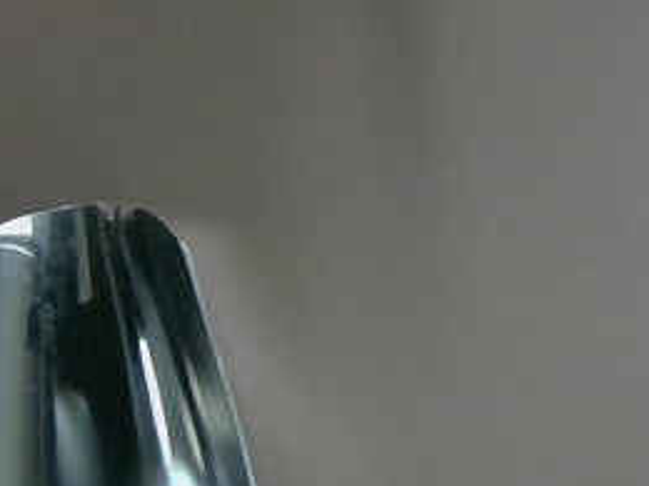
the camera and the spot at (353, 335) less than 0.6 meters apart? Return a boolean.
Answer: true
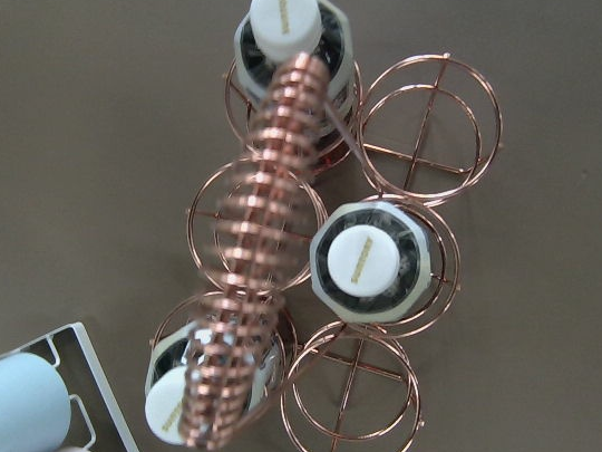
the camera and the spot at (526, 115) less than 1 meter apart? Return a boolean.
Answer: true
